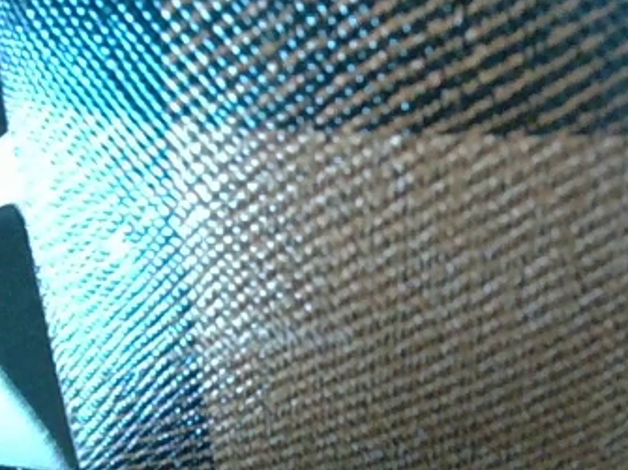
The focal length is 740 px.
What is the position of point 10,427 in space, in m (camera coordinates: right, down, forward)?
(-0.345, 0.220, 0.852)

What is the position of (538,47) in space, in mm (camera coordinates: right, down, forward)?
(15, -13, 49)

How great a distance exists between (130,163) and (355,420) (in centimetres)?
2.8

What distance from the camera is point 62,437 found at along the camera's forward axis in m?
0.120

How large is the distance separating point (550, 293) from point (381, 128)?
18 mm

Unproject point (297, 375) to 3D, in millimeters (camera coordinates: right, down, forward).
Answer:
(-1, 11, 60)

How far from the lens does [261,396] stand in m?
0.062

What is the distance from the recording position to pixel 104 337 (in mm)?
65

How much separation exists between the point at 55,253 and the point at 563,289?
42 millimetres

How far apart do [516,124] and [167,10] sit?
26mm

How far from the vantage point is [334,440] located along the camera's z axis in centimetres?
6.2

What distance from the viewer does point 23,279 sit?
0.422ft

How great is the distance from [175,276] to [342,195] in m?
0.016

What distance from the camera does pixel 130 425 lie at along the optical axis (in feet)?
0.219

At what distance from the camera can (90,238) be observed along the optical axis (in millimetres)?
62

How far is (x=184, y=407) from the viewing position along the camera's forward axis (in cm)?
6.4

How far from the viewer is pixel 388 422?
6.1 cm

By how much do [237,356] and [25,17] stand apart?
0.102ft
